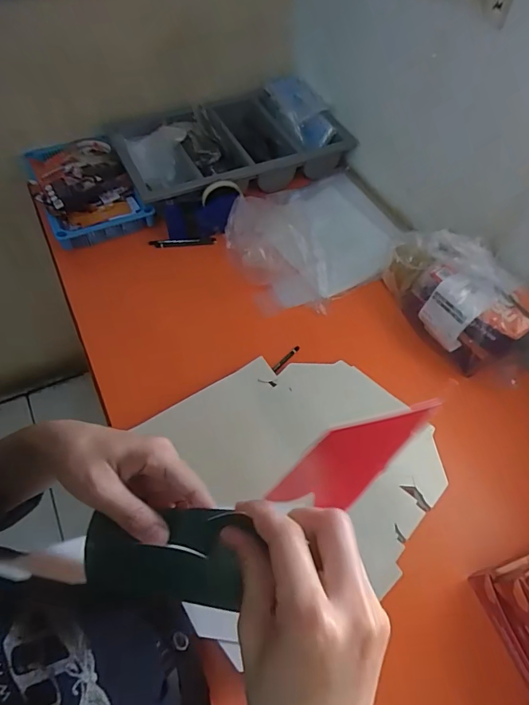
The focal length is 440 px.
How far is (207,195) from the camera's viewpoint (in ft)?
2.935

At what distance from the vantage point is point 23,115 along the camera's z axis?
3.336ft

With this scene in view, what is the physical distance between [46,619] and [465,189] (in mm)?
1536

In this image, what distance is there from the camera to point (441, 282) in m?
0.724

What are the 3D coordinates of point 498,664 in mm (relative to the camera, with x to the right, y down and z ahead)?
(301, 401, 564)

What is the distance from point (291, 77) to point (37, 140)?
0.657m

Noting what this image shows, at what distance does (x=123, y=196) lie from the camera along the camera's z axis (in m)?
0.971

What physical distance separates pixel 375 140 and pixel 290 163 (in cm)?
38.6

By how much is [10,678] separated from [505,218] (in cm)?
84.7

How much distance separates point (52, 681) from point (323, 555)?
192mm

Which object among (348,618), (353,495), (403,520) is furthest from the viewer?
(403,520)

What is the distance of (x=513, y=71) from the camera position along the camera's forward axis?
1.046 meters

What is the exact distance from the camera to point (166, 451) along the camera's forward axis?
28.8cm

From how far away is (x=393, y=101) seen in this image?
3.521ft

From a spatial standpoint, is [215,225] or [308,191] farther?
[308,191]

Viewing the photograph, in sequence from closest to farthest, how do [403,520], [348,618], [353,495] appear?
[348,618] → [353,495] → [403,520]

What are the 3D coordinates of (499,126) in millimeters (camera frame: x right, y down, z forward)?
(647, -624, 1209)

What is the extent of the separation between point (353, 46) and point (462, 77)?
27.6 cm

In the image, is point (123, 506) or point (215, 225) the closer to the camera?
point (123, 506)

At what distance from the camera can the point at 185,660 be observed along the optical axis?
45.7 centimetres

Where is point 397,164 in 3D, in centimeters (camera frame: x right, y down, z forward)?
(40.3, -56.7, 132.4)

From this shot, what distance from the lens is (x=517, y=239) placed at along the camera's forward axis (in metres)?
0.731

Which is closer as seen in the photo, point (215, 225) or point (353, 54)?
point (215, 225)
